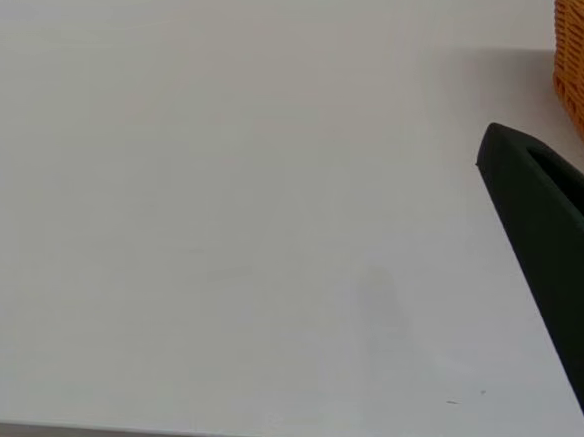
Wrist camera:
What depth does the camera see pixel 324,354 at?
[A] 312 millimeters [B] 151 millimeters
[A]
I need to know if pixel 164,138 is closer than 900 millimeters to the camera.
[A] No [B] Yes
[B]
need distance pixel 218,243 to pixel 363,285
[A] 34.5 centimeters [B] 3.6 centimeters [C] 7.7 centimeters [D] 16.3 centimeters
[C]
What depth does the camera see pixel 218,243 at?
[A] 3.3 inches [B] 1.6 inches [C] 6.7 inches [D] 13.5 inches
[D]
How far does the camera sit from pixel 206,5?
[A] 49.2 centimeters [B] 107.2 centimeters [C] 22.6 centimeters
[A]
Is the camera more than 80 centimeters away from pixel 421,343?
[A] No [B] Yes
[A]
